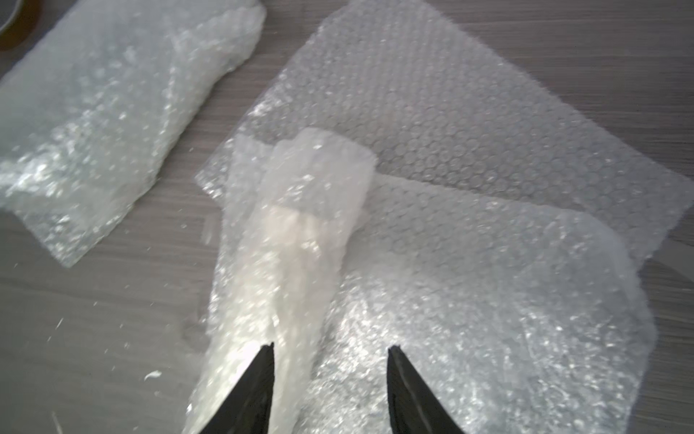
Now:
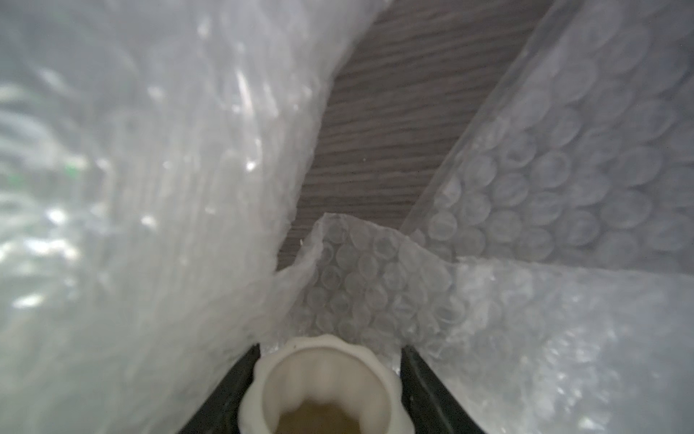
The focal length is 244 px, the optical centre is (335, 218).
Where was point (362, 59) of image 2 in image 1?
[238, 83]
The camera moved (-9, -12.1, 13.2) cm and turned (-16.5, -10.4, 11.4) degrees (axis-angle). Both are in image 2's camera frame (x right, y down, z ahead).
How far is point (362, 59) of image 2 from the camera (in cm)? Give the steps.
Same point in image 1: (238, 83)
Lens distortion: small, but non-square pixels can throw off triangulation
Depth by eye: about 7.6 cm
